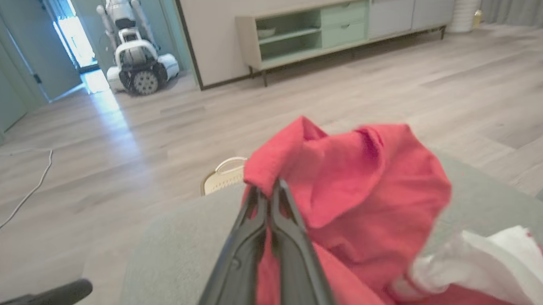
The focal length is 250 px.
Q1. distance camera pixel x=65, y=296
(in centimeters)
A1. 12

Q2. How far off is pixel x=141, y=160 from whoever took this picture, in centimeters?
A2. 127

Q3. What's the distance between pixel x=65, y=296 and pixel x=141, y=160, in centimeters?
A3. 127

Q4. Work out how far pixel x=213, y=75 is from pixel x=455, y=274. (in centimeters)
A4. 227

